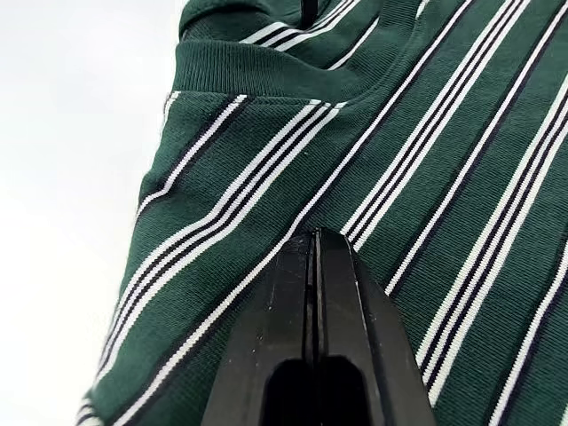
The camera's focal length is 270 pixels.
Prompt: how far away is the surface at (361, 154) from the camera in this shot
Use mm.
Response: 107 mm.

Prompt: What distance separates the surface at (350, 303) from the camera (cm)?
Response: 6.0 cm.

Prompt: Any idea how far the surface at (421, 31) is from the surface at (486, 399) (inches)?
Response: 6.0 in.

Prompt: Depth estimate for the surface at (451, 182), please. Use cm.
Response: 10.5 cm.

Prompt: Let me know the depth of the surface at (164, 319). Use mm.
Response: 79 mm.

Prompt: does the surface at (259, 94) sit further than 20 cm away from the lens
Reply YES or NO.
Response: NO.

